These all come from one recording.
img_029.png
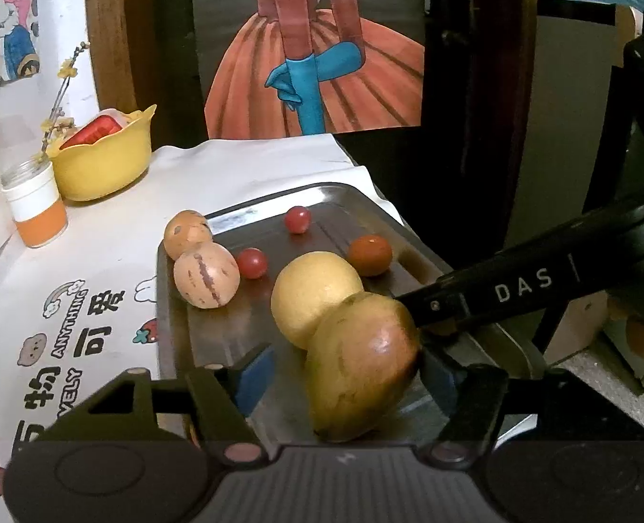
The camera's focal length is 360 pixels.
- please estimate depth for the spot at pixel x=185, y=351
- 0.217 m
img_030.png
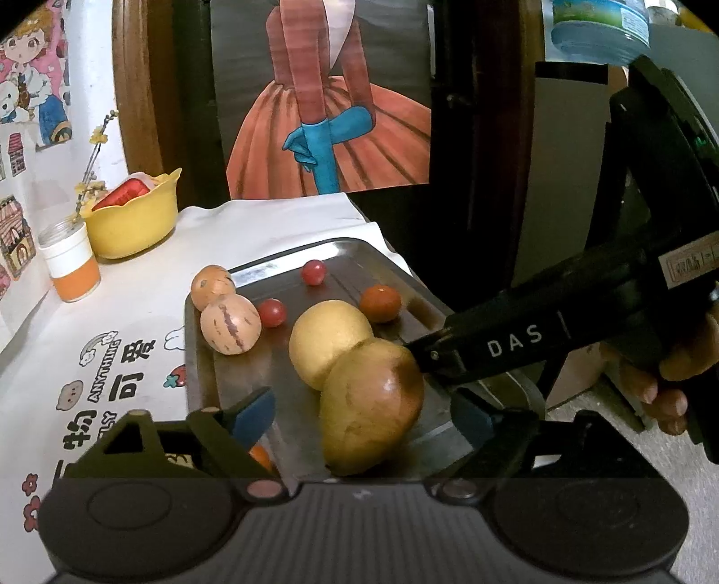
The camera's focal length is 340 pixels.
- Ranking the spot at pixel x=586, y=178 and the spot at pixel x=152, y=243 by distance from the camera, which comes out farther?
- The spot at pixel x=586, y=178
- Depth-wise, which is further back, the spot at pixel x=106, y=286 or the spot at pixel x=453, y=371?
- The spot at pixel x=106, y=286
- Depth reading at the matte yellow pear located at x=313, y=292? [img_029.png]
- 0.189 m
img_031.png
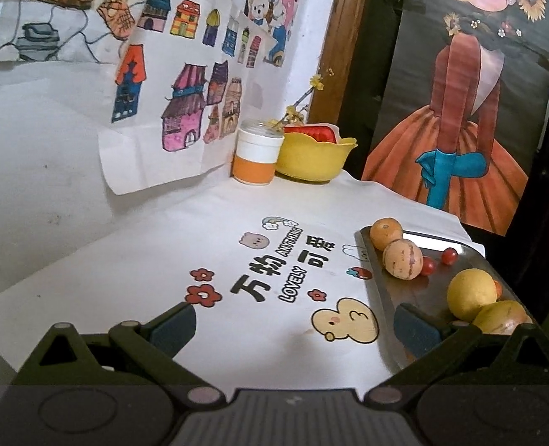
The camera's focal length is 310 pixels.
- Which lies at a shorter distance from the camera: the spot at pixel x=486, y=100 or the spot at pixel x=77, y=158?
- The spot at pixel x=77, y=158
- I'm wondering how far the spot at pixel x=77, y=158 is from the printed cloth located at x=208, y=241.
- 0.170 m
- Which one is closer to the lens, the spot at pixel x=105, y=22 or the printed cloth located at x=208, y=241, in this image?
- The spot at pixel x=105, y=22
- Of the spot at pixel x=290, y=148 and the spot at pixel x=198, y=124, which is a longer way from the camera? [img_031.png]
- The spot at pixel x=290, y=148
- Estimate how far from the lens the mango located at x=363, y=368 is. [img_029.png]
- 0.127 m
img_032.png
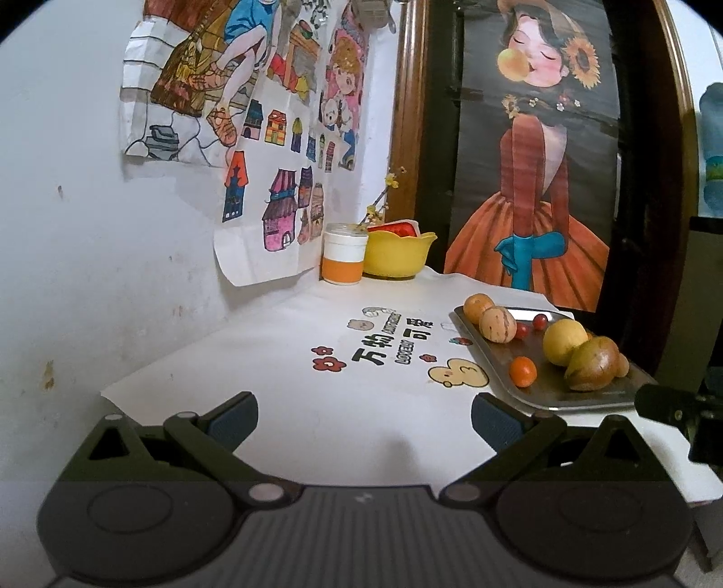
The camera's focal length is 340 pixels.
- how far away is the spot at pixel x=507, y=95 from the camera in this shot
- 0.871 m
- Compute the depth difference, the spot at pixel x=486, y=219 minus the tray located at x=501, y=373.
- 0.714 m
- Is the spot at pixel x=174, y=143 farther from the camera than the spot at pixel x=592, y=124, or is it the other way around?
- The spot at pixel x=592, y=124
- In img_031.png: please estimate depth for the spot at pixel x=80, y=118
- 0.228 m
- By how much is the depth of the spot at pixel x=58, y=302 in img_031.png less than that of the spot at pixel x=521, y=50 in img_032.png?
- 0.608 m
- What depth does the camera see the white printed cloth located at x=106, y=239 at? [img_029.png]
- 0.364 m
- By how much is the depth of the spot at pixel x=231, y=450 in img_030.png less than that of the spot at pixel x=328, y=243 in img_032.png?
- 0.541 m
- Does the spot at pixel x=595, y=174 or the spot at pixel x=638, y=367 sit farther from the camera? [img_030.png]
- The spot at pixel x=595, y=174
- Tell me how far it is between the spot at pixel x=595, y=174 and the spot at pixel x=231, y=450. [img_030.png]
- 0.749 m
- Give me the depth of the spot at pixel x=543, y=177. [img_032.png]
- 0.930 m
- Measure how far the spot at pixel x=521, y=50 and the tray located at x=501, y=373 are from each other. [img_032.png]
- 1.179 m
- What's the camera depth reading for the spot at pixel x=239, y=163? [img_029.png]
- 0.516 m
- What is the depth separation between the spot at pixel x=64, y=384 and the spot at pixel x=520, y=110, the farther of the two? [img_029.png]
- 0.498 m
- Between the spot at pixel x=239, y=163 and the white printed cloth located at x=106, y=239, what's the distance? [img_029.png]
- 0.235 m
